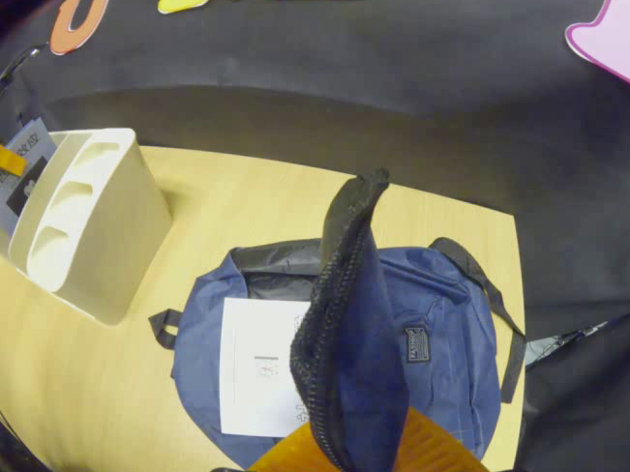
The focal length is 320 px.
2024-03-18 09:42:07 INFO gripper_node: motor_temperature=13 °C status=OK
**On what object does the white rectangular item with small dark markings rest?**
On the blue backpack

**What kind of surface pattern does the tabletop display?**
Light wood grain

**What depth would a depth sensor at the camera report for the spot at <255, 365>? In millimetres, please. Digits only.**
325

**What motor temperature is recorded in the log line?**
13 °C

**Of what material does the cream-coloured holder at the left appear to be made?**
It appears to be made of plastic.

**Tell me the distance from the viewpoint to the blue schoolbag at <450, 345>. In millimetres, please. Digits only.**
349

